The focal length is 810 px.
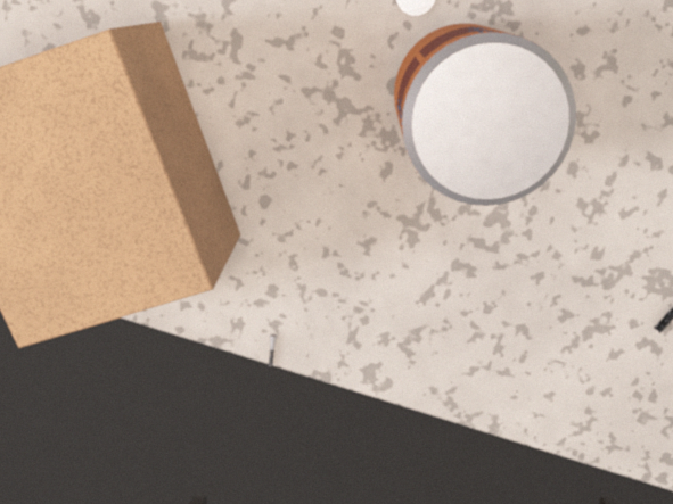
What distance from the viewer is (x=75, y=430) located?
149.2 centimetres

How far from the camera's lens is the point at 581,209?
0.464 metres

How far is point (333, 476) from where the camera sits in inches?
59.23

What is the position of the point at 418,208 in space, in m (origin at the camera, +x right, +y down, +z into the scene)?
(0.047, -0.025, 0.467)

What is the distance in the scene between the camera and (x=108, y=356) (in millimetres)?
1444

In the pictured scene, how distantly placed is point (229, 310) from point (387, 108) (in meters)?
0.153

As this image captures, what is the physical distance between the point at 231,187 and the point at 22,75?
5.50 inches

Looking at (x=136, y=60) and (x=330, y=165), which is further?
(x=330, y=165)

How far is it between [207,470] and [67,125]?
4.072 feet

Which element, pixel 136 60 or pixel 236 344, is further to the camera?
pixel 236 344

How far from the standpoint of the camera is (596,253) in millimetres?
471

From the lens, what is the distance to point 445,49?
0.335m

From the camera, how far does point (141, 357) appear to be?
4.733 feet

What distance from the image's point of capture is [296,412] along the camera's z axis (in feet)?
4.810

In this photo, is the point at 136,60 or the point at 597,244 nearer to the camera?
the point at 136,60

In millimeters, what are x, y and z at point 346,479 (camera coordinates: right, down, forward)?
(19, 424, 1506)

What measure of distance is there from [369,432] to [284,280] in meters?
1.043
